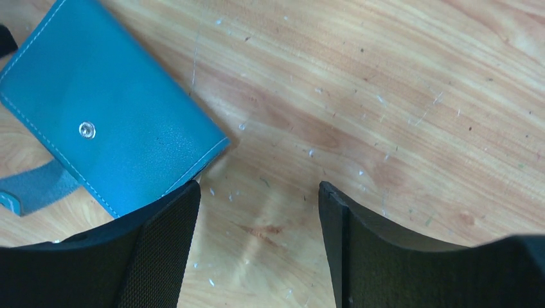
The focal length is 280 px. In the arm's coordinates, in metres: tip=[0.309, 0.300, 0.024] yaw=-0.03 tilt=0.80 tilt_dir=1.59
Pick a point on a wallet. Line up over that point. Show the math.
Wallet: pixel (109, 109)
Where the gripper would land: (259, 186)
Error right in the picture ≈ -0.075 m
Error up in the picture ≈ 0.042 m
Picture right, in the arm's axes = (cos(yaw), sin(yaw)) = (cos(-0.03), sin(-0.03)) = (1.000, -0.030)
Picture up, in the arm's axes = (-sin(yaw), cos(yaw)) = (0.030, 1.000)
Move = error right × picture right + error up × picture up = -0.075 × (1.000, -0.030) + 0.042 × (0.030, 1.000) = (-0.074, 0.044) m
New position = tip + move = (0.309, 0.300) + (-0.074, 0.044) = (0.235, 0.344) m
Distance to move = √((-0.074)² + 0.044²) = 0.086 m
Lined up to begin with (within 0.02 m)? 0.086 ≥ 0.02, so no
